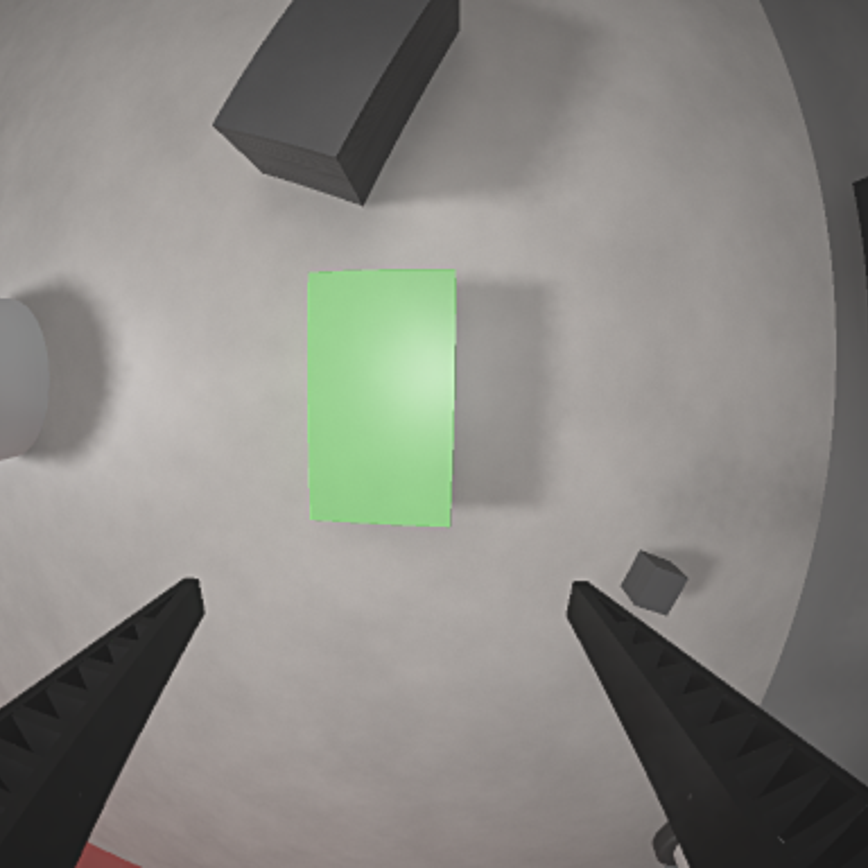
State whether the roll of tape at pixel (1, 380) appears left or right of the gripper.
Left.
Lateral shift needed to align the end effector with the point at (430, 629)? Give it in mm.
23 millimeters to the right.
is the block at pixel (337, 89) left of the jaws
Yes.
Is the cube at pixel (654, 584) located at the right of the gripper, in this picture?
Yes.
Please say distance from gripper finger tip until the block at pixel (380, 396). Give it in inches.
3.7 inches.
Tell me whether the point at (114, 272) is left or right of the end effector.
Left.
